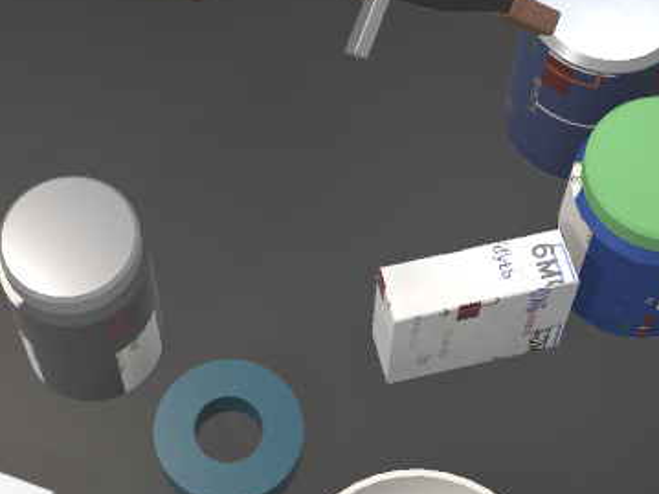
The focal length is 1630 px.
**The box @ (472, 305) is how far from the camera? Reply in plain English.**
The camera sees the box @ (472, 305) at a depth of 72.3 cm.

**Range to the point at (637, 21)? Reply in plain English.**
The point at (637, 21) is at a depth of 74.6 cm.

**What's the distance between the point at (390, 325) and the box @ (472, 305)? Reply in plain English.**
A straight line from the point at (390, 325) to the box @ (472, 305) would be 3.8 cm long.

**How far is the point at (461, 145) located from the point at (637, 21)? Reply in plain English.**
Between the point at (461, 145) and the point at (637, 21), the distance is 13.1 cm.

**depth of the point at (274, 37)
Reply in plain English.**
Relative to the camera, the point at (274, 37) sits at a depth of 87.0 cm.

**Guess how far the point at (593, 302) is from the lens. Reply in plain English.**
The distance between the lens and the point at (593, 302) is 77.2 cm.

